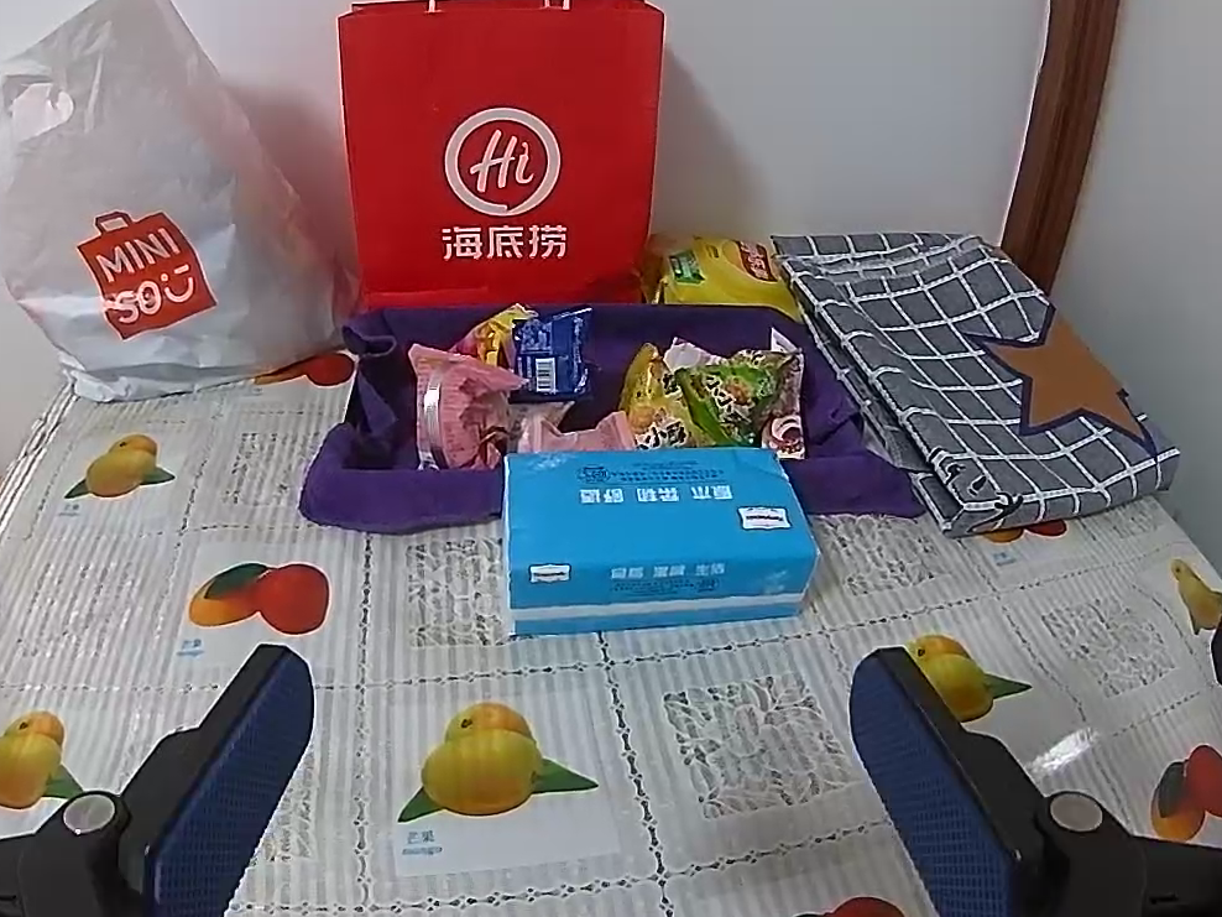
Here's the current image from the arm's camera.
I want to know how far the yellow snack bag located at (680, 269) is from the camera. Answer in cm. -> about 63.2 cm
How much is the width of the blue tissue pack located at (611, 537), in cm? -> about 9.2 cm
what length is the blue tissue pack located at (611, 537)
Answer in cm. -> about 15.1 cm
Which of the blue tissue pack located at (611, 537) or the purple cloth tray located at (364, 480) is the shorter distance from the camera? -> the blue tissue pack
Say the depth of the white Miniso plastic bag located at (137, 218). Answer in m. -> about 0.445 m
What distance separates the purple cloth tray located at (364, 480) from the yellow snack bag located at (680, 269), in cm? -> about 34.0 cm
